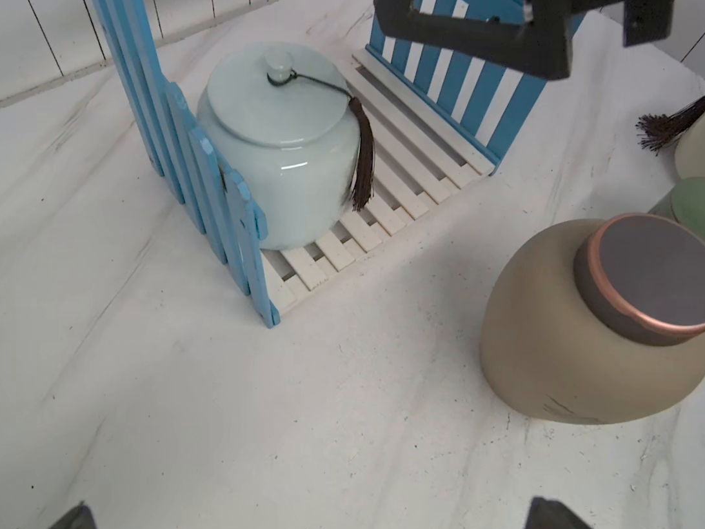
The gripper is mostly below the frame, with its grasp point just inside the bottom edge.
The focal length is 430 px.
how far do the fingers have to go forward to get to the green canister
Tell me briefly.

I'd say 266 mm.

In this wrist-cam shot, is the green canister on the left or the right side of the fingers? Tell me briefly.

Right for the green canister.

